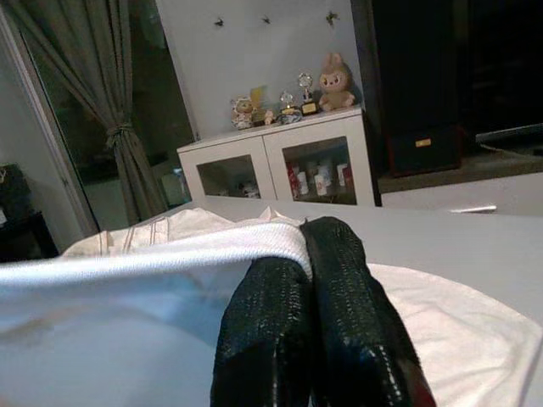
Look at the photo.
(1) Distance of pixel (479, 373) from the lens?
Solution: 332 millimetres
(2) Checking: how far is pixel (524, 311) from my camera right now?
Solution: 395 millimetres
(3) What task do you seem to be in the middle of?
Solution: Folding or arranging a garment
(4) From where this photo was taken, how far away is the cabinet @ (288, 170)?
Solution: 1371 millimetres
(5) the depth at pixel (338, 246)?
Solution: 81 millimetres
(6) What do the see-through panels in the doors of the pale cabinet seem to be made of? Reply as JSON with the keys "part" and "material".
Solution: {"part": "cabinet door panels", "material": "glass"}
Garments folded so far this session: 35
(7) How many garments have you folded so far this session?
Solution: 35 garments
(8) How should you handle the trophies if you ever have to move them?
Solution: Gently, one at a time
